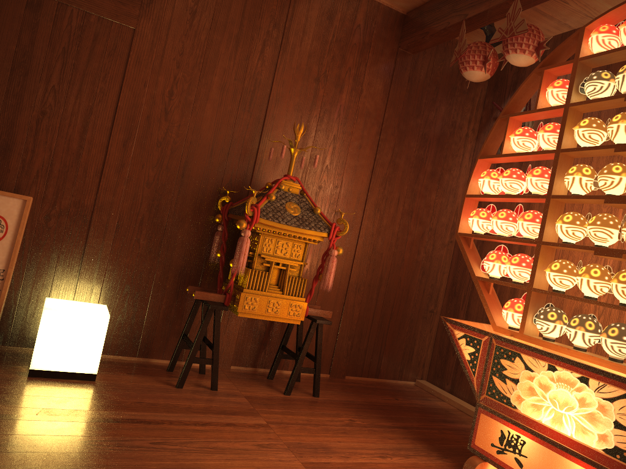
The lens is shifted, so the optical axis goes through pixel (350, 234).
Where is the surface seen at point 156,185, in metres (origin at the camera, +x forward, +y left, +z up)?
(3.04, 1.09, 0.28)

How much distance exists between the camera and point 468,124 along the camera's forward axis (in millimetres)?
4020

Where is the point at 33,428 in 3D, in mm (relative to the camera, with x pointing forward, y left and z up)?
(1926, 1130, -692)

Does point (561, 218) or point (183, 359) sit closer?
point (561, 218)

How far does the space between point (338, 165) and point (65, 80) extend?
1627 millimetres

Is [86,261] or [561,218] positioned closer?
[561,218]

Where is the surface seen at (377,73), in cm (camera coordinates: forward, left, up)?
(364, -18, 108)

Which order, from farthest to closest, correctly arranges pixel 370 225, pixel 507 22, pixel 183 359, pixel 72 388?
pixel 370 225 → pixel 183 359 → pixel 507 22 → pixel 72 388

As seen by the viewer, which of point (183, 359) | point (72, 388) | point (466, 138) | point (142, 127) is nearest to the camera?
point (72, 388)

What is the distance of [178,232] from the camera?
3111 millimetres

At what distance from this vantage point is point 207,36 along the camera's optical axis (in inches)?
122

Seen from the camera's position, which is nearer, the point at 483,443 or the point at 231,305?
the point at 483,443

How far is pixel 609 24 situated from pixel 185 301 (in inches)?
104

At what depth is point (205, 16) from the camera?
3097 mm

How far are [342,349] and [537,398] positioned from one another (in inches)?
65.6

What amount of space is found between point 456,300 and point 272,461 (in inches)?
84.3

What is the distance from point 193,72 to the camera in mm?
3088

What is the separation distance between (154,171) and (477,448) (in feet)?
7.24

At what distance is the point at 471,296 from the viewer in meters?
3.77

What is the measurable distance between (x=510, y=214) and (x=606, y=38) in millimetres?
915

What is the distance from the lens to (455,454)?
2612 millimetres

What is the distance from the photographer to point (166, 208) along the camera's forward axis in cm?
307

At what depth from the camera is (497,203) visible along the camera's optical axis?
12.2 feet
